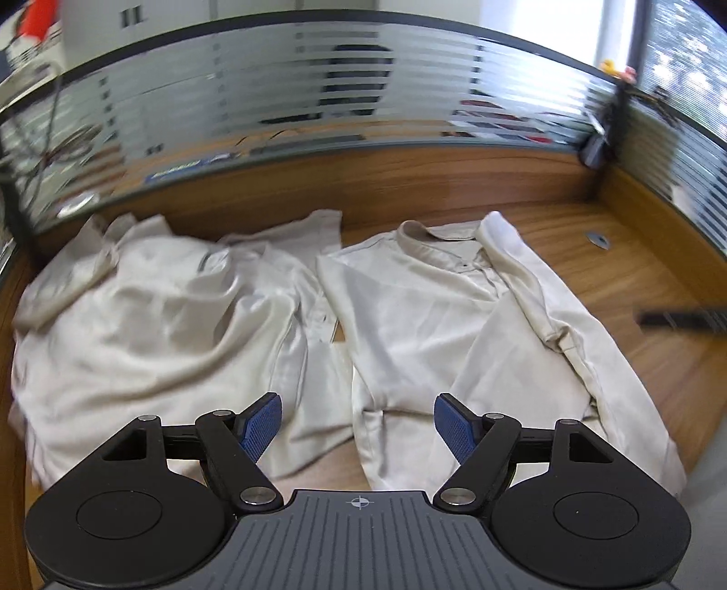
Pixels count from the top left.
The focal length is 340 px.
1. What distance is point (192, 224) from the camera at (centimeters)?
46.1 centimeters.
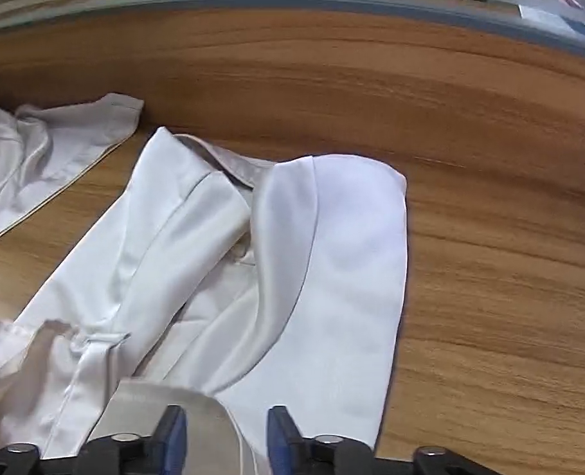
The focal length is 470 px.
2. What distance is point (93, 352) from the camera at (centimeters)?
27.2 centimeters.
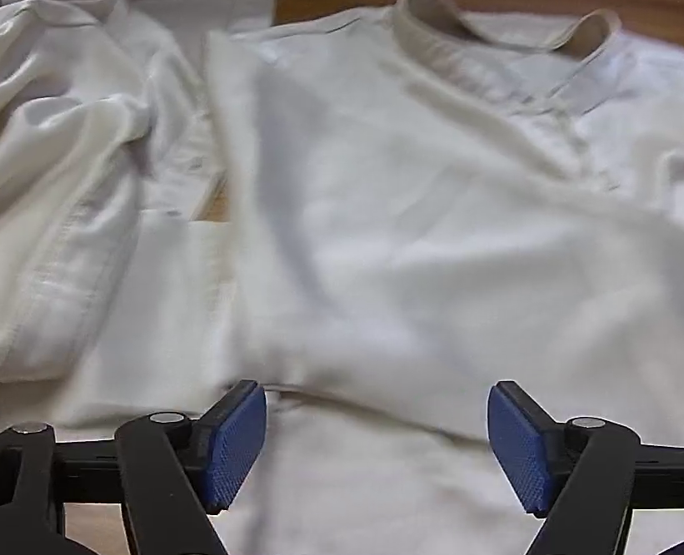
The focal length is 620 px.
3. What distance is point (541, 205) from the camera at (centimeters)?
34.7 centimeters.
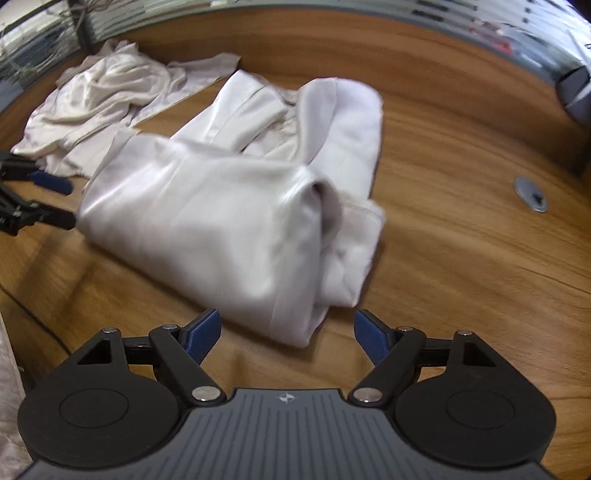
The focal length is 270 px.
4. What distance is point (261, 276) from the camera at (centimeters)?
18.2 centimeters.
